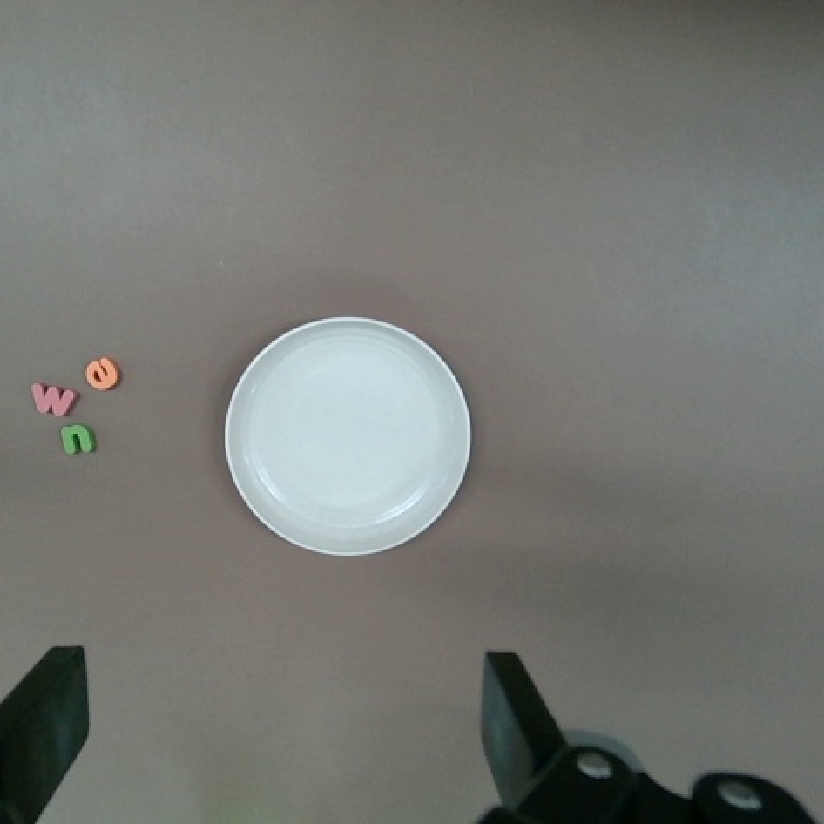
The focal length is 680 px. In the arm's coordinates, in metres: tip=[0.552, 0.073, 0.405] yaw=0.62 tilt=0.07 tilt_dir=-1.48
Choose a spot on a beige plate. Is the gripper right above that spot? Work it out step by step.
Beige plate: pixel (347, 438)
Going straight down, the gripper lands at: (335, 406)
Offset right in the image ≈ 0.010 m
Offset up in the image ≈ -0.027 m
Image right, in the arm's axes = (cos(yaw), sin(yaw)) = (cos(0.62), sin(0.62)) = (0.814, 0.581)
Image up, in the arm's axes = (-sin(yaw), cos(yaw)) = (-0.581, 0.814)
Move = offset right · image right + offset up · image up = 0.010 · (0.814, 0.581) + (-0.027) · (-0.581, 0.814) = (0.024, -0.016) m
Target = tip + move = (0.552, 0.073) + (0.024, -0.016) = (0.576, 0.057) m
Distance to move = √(0.024² + (-0.016)²) = 0.029 m
Lined up (within 0.02 m)? 0.029 ≥ 0.02, so no
